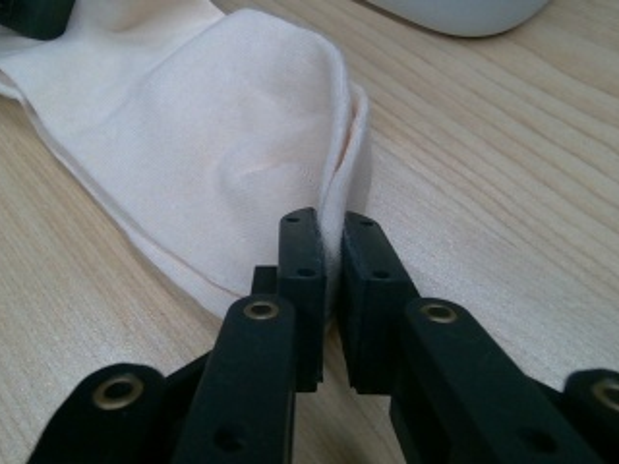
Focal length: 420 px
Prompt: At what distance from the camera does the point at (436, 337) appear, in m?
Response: 0.065

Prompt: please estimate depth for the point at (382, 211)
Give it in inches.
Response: 4.8

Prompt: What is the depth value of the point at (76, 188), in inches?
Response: 4.9

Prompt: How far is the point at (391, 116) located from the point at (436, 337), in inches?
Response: 3.6

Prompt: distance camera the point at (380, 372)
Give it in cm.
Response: 7.7

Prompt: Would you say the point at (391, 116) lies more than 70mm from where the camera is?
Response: yes

